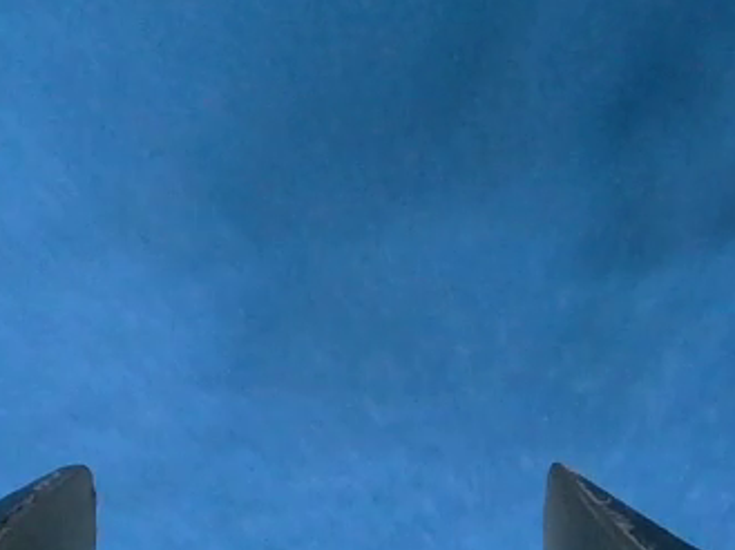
Are the gripper fingertips closer than 100 millimeters to the blue cloth at pixel x=307, y=193? True or false?
true

